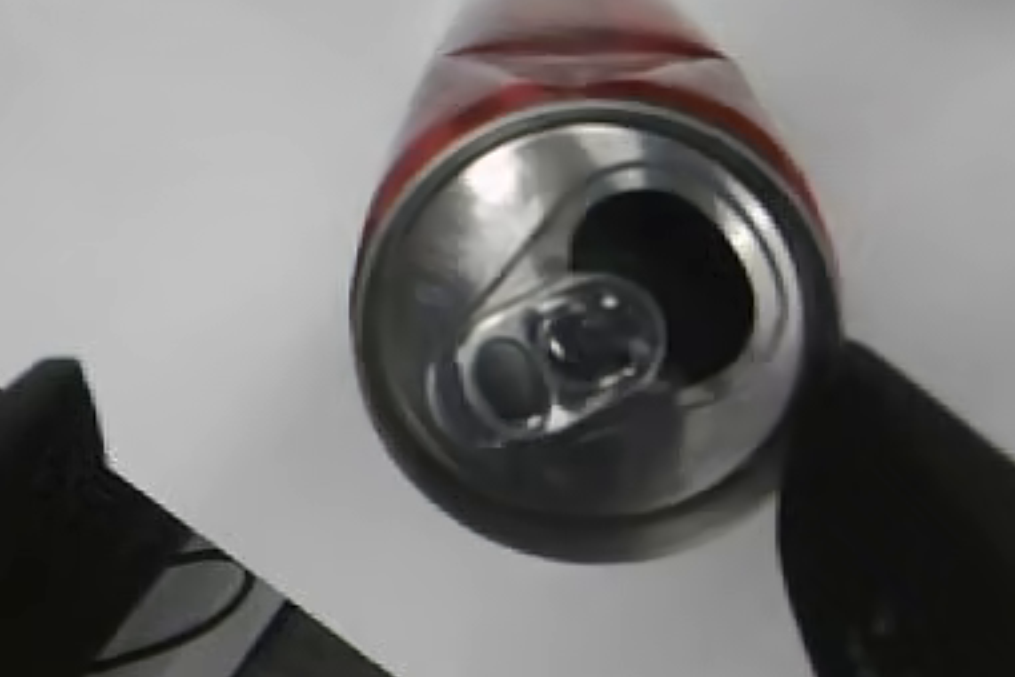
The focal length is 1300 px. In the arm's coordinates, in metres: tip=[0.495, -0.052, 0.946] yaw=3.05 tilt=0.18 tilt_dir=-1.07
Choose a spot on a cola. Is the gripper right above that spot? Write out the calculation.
Cola: pixel (592, 313)
Going straight down, the gripper lands at: (464, 382)
Error right in the image ≈ 0.013 m
Error up in the image ≈ 0.008 m
Image right, in the arm's axes = (cos(yaw), sin(yaw)) = (cos(3.05), sin(3.05)) = (-0.996, 0.091)
Image up, in the arm's axes = (-sin(yaw), cos(yaw)) = (-0.091, -0.996)
Move = error right × image right + error up × image up = 0.013 × (-0.996, 0.091) + 0.008 × (-0.091, -0.996) = (-0.014, -0.007) m
Target = tip + move = (0.495, -0.052) + (-0.014, -0.007) = (0.481, -0.059) m
Distance to move = √((-0.014)² + (-0.007)²) = 0.016 m
Lined up (within 0.02 m)? 0.016 < 0.02, so yes
